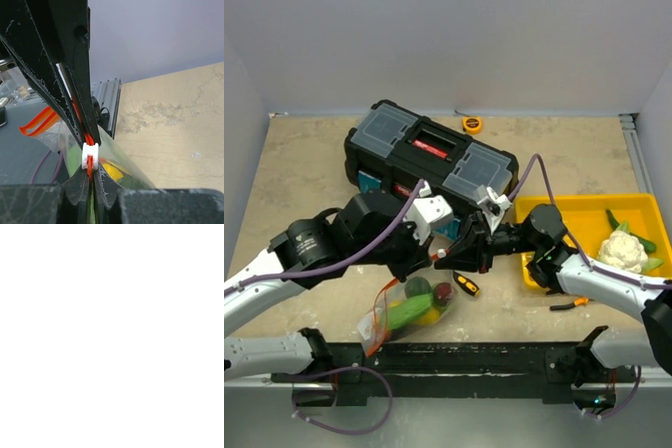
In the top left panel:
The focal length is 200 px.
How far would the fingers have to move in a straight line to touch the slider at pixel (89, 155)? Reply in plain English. The distance separating the slider at pixel (89, 155) from the fingertips is 0.015 m.
